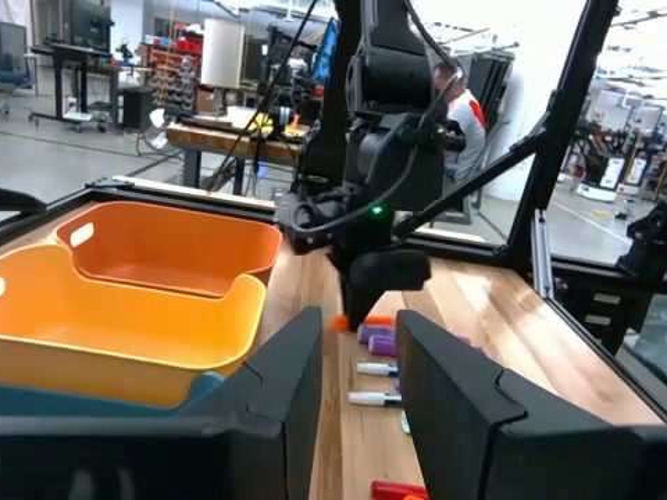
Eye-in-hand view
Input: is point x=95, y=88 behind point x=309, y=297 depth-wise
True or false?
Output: True.
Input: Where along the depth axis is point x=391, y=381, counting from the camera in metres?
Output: 0.443 meters.
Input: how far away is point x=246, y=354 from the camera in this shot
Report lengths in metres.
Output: 0.289 meters.
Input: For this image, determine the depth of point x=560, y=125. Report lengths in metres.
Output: 0.744 meters.
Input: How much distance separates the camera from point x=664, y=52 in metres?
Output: 3.933 meters.
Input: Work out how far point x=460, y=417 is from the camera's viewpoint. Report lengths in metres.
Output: 0.069 meters.
